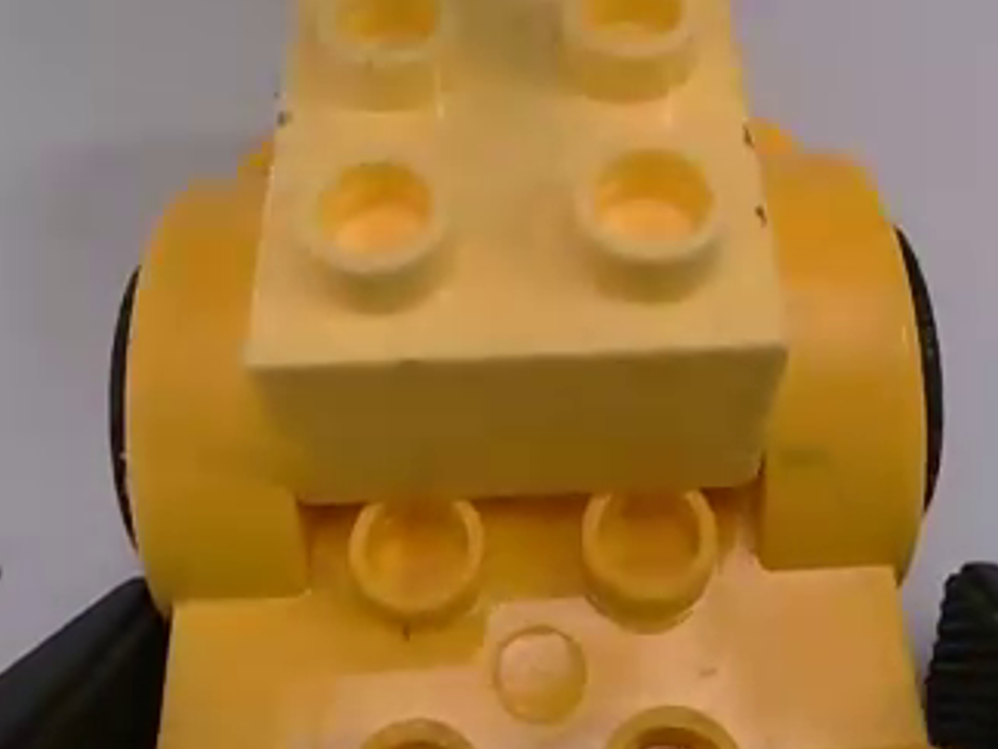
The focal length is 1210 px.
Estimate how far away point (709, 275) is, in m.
0.07
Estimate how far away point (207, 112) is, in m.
0.13
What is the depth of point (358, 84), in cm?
8.1
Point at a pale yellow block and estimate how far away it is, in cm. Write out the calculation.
Position in the image: (519, 423)
Edge pixels: (261, 235), (772, 215)
Apparent size = sqrt((772 - 261)^2 + (235 - 215)^2) = 511 px
Physical size ≈ 3.2 cm
Distance from the camera = focal length * physical size / apparent size = 1210 * 3.2 / 511 = 7.6 cm
